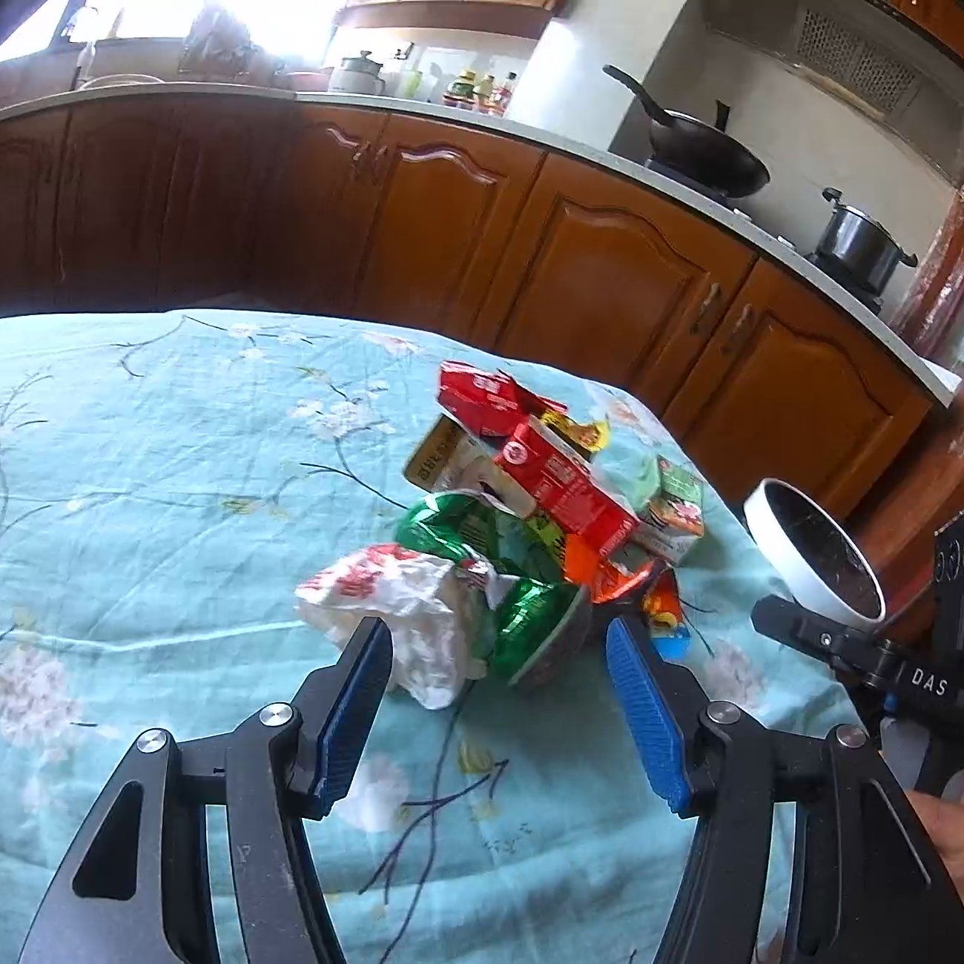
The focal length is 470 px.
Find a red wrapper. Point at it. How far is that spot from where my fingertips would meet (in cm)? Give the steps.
Where the fingertips would meet: pixel (497, 629), depth ≈ 13.1 cm
Red wrapper: pixel (535, 457), depth ≈ 24.8 cm
Ahead = object depth - fingertip depth = 24.8 - 13.1 = 11.7 cm
Right of the fingertips ≈ 2.0 cm
Down from the fingertips ≈ -6.2 cm
Distance = √(ahead² + right² + down²) = √(11.7² + 2.0² + (-6.2)²) = 13.4 cm
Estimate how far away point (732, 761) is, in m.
0.064
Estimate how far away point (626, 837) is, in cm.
17.4
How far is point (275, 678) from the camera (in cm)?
17.5
